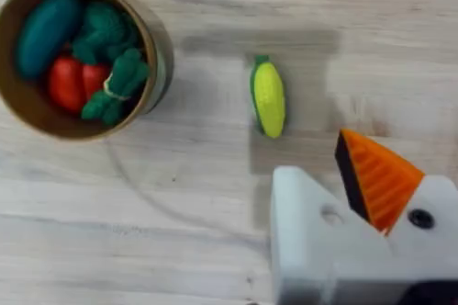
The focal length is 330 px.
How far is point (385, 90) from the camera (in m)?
0.40
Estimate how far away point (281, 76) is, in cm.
39.7
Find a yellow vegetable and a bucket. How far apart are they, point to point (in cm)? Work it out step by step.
Yellow vegetable: pixel (269, 97), depth ~ 35.9 cm
Bucket: pixel (153, 62), depth ~ 30.2 cm
Gap in the image plane ~ 10.9 cm
Depth gap = 35.9 - 30.2 = 5.7 cm
Straight-line distance = sqrt(gap in the image plane**2 + depth gap**2) = sqrt(10.9**2 + 5.7**2) = 12.3 cm
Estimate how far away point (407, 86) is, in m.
0.40
